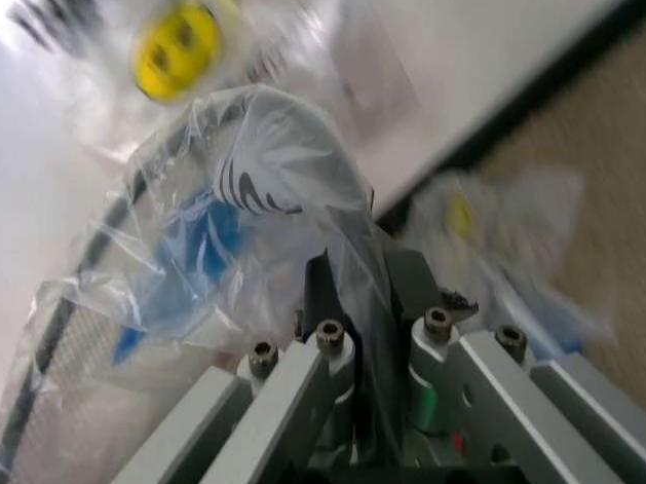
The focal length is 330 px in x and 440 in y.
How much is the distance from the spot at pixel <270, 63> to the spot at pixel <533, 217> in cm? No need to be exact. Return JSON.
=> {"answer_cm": 33}
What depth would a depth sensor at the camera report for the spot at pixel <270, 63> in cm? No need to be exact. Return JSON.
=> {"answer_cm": 33}
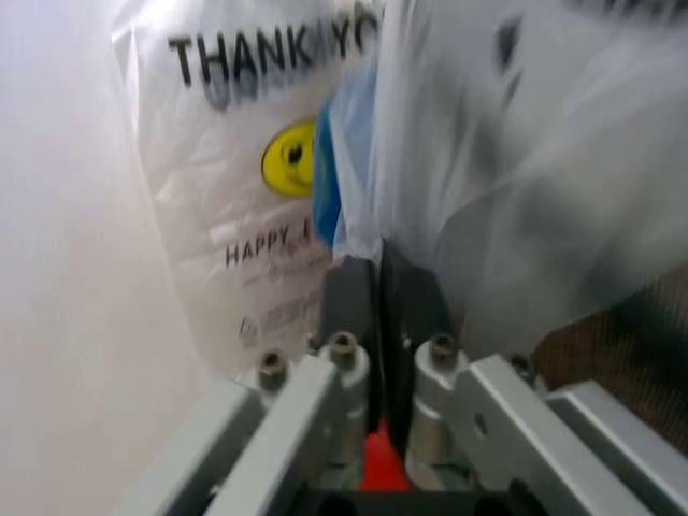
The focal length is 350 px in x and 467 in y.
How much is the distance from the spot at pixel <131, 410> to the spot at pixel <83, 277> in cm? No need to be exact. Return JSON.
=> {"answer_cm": 12}
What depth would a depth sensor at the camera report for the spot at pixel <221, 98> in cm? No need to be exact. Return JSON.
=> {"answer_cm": 32}
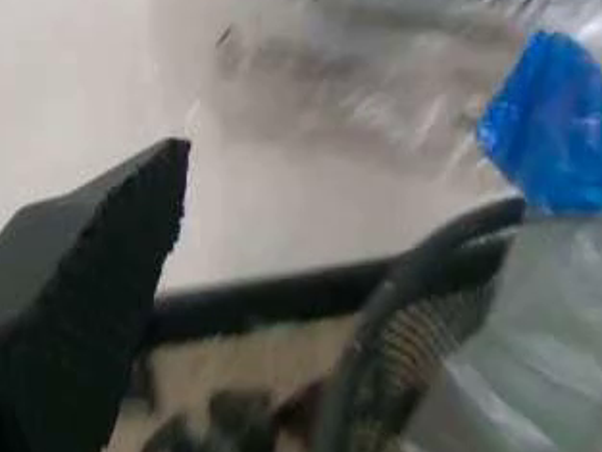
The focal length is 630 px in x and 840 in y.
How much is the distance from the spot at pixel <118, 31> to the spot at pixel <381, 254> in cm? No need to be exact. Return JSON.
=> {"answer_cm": 26}
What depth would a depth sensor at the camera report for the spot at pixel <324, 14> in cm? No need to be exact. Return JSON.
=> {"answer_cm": 42}
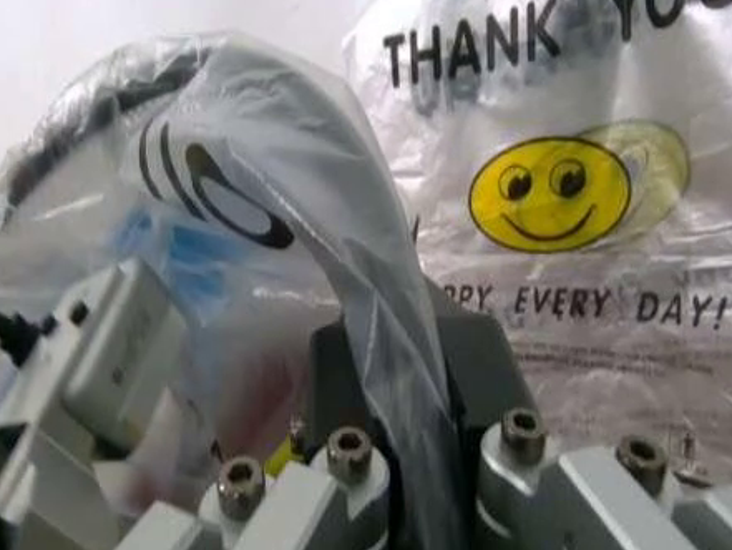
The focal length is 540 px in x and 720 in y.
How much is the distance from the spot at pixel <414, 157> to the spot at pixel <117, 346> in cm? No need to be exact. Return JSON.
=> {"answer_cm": 31}
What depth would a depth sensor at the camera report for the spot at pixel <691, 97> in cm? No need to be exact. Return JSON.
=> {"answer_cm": 32}
